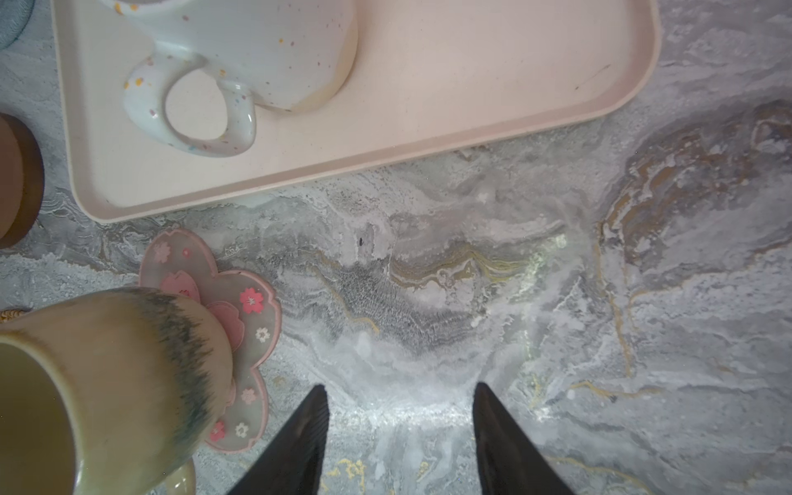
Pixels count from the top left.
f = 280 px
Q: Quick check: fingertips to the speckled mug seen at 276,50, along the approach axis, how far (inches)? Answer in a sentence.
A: The approach-axis offset between the TCP and the speckled mug seen at 276,50 is 3.1 inches.
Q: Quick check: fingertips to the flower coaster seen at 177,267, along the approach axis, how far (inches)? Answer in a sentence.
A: The approach-axis offset between the TCP and the flower coaster seen at 177,267 is 4.5 inches.
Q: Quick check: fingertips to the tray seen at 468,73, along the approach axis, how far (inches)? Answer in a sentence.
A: The approach-axis offset between the TCP and the tray seen at 468,73 is 5.0 inches.
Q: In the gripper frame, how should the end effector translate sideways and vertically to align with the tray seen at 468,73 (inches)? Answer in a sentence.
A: The sideways and vertical offset from the gripper's axis to the tray seen at 468,73 is 1.7 inches to the right and 3.8 inches up.
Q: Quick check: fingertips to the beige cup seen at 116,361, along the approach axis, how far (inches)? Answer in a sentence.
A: The approach-axis offset between the TCP and the beige cup seen at 116,361 is 1.0 inches.
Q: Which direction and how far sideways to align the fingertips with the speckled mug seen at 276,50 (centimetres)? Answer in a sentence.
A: The side offset from the fingertips to the speckled mug seen at 276,50 works out to 5.0 centimetres to the left.
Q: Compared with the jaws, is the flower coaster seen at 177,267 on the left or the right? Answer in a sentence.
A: To grasp the flower coaster seen at 177,267, the jaws have to slide left.
